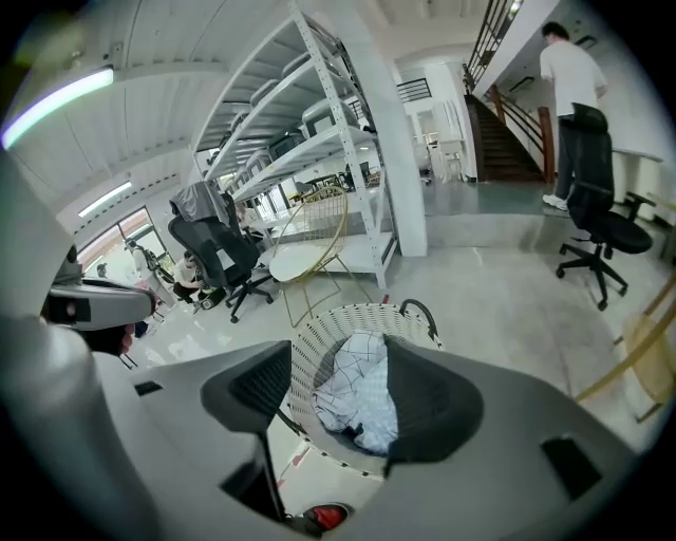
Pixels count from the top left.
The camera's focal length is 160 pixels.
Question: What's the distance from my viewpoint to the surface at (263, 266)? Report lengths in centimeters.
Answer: 149.0 cm or so.

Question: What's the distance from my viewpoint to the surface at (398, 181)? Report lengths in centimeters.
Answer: Around 103.2 cm.

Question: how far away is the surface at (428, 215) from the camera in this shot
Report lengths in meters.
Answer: Estimated at 1.240 m.

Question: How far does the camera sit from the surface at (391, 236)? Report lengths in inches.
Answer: The surface at (391, 236) sits about 54.6 in away.

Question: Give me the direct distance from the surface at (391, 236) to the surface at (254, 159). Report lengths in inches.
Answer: Best guess: 55.1 in.

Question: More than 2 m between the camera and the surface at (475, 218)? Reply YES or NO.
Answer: NO

